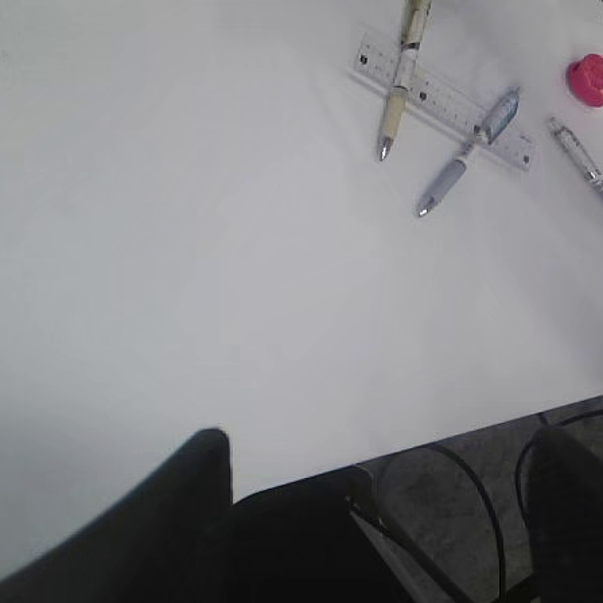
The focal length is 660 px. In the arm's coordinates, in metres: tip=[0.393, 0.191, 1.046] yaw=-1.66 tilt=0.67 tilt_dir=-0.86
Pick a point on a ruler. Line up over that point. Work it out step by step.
Ruler: pixel (432, 97)
Spot straight below the gripper: (126, 398)
Gap right in the image ≈ 0.208 m
Gap up in the image ≈ 0.219 m
Image right, in the arm's axes = (cos(yaw), sin(yaw)) = (cos(-1.66), sin(-1.66)) = (-0.089, -0.996)
Image up, in the arm's axes = (-sin(yaw), cos(yaw)) = (0.996, -0.089)
Move = gap right × image right + gap up × image up = 0.208 × (-0.089, -0.996) + 0.219 × (0.996, -0.089) = (0.200, -0.227) m
Goal = tip + move = (0.393, 0.191) + (0.200, -0.227) = (0.593, -0.036) m
Length of the move = √(0.200² + (-0.227)²) = 0.303 m
Already lined up (within 0.02 m)? 0.303 ≥ 0.02, so no
